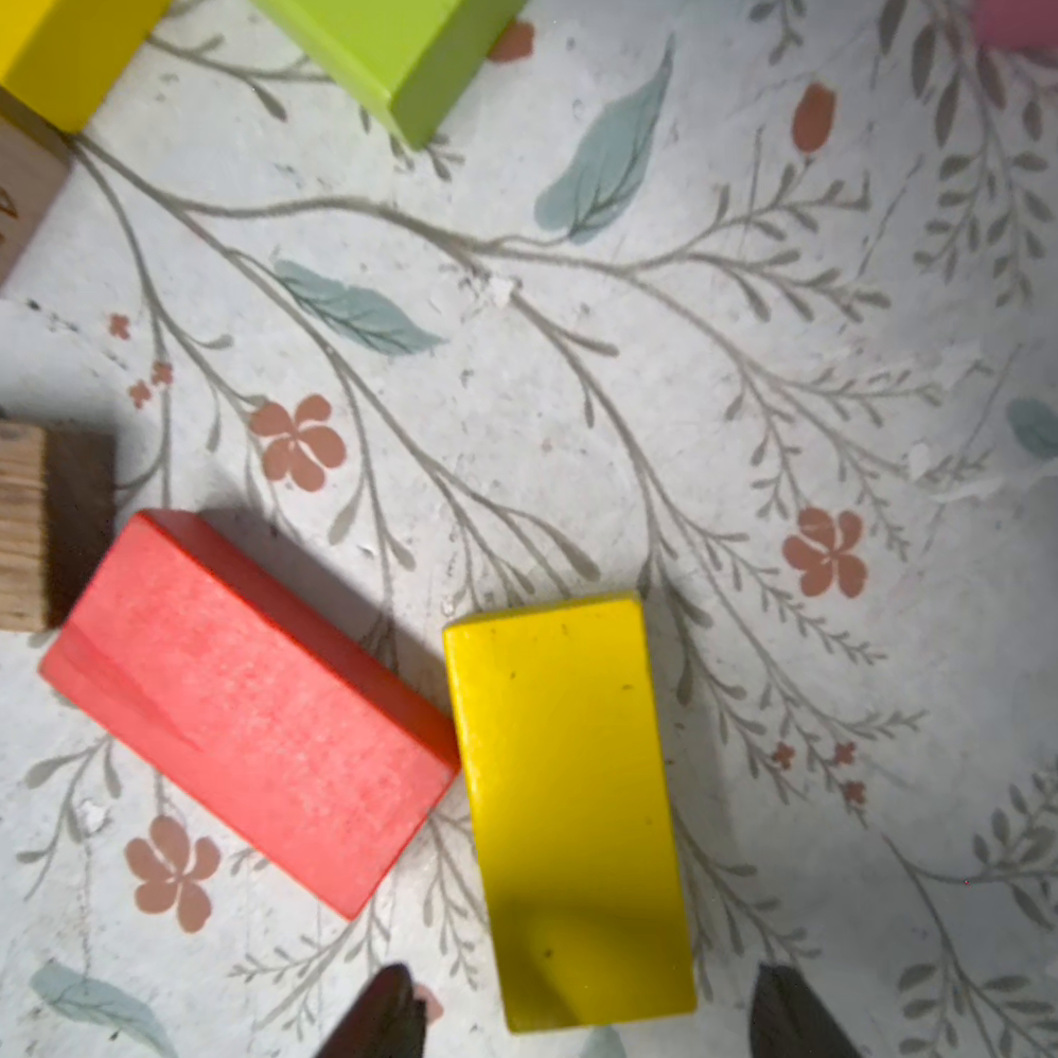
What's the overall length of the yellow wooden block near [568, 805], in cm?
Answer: Probably 6.1 cm.
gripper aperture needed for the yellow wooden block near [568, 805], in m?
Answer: Maybe 0.030 m.
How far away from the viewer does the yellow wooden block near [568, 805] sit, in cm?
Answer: Looks like 10.6 cm.
